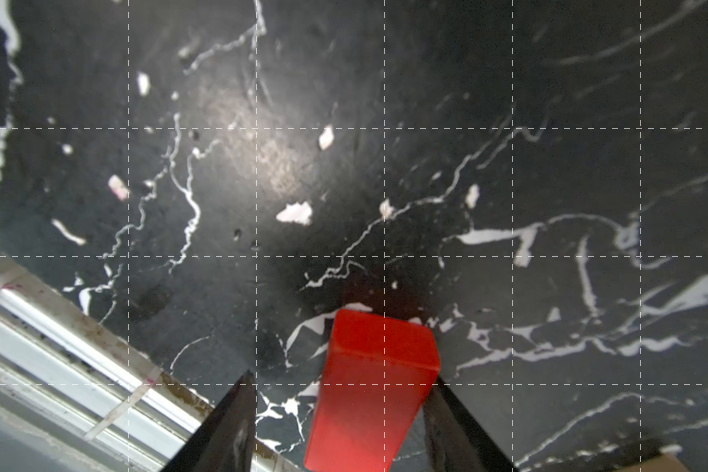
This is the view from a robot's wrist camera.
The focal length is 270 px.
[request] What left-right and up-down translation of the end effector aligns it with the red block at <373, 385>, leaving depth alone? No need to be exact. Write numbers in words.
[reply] Right by one centimetre, up by two centimetres
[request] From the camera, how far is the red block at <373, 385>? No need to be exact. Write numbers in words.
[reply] Eight centimetres
